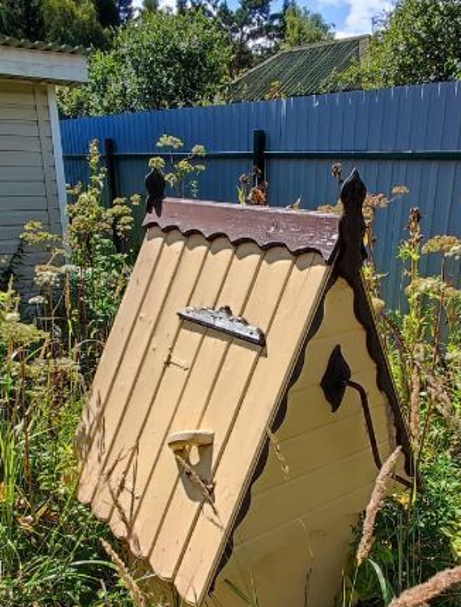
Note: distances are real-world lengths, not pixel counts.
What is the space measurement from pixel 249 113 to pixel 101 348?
279 centimetres

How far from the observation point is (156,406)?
4.97 ft

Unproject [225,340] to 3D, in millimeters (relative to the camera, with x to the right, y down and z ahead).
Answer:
(-10, 93, 1358)

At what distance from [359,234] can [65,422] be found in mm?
1619

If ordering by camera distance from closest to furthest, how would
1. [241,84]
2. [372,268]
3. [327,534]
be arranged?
1. [327,534]
2. [372,268]
3. [241,84]

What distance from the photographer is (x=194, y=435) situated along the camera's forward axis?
1.28 meters

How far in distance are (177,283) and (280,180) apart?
3.27 meters

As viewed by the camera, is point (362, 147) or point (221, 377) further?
point (362, 147)

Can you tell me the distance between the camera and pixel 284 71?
59.9ft

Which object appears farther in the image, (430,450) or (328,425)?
(430,450)

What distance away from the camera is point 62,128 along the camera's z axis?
791 cm

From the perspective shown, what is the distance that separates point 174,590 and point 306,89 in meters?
16.8

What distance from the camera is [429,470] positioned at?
205cm

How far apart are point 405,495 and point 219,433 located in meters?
0.88

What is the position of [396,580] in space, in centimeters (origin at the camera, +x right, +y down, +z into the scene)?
(52, 84, 161)

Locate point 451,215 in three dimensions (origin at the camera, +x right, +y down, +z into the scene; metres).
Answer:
(1.53, -0.60, 3.23)

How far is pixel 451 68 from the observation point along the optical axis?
8.41 m

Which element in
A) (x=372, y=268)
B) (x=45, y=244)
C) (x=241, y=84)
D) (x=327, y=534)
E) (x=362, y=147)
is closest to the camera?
(x=327, y=534)

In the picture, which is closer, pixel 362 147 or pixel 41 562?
pixel 41 562

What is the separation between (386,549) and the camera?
1.58 metres

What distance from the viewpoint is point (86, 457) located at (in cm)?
177

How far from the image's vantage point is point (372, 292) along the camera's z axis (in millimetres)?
2560

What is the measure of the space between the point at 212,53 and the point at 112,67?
233cm
